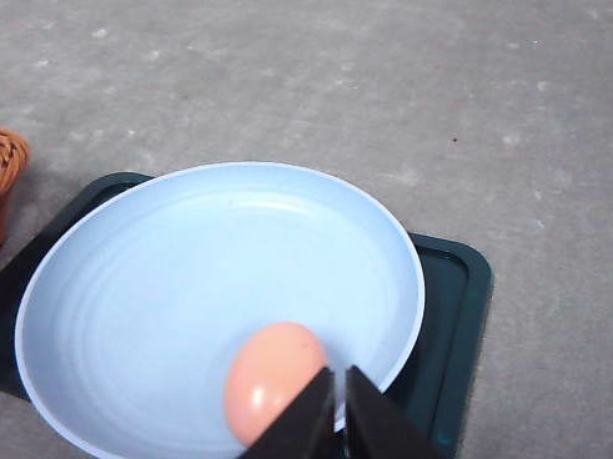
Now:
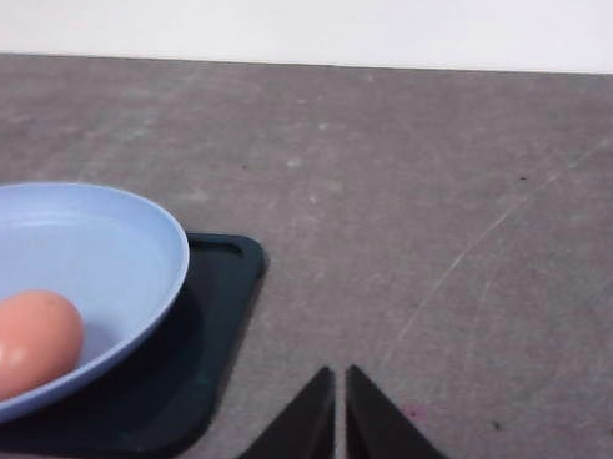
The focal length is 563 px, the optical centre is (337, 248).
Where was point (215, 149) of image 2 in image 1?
[420, 111]
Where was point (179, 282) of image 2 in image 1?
[418, 321]
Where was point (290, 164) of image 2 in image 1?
[507, 139]
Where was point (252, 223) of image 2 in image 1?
[471, 223]
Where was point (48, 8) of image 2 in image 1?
out of view
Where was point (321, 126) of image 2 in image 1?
[540, 86]
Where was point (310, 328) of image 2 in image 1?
[548, 380]
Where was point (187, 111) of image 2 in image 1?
[386, 54]
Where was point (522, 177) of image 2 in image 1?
out of view
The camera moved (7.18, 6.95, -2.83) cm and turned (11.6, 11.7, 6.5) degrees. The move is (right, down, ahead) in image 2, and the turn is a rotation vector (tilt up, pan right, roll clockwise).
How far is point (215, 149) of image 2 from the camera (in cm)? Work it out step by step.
In image 1: (420, 111)
Lens distortion: small
Corrected for the turn = (420, 111) rotated by (-11.6, -11.7, -6.5) degrees = (294, 227)
Disparity in x = 294 − 215 = 79 px
Pixels from centre = 294 − 337 = -43 px
Depth = (focal length × move right − pixels from centre × move ahead) / disparity = (563 × 7.18 − (-43) × (-2.83)) / 79 = (4042.34 − 121.69) / 79 = 3920.65 / 79 = 49.6 cm
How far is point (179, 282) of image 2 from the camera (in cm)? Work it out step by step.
In image 1: (418, 321)
Lens distortion: small
Corrected for the turn = (418, 321) rotated by (-11.6, -11.7, -6.5) degrees = (318, 437)
Disparity in y = 437 − 282 = 155 px
Pixels from centre = 437 − 248 = 189 px
Depth = (focal length × move down − pixels from centre × move ahead) / disparity = (563 × 6.95 − 189 × (-2.83)) / 155 = (3912.85 − (-534.87)) / 155 = 4447.72 / 155 = 28.7 cm
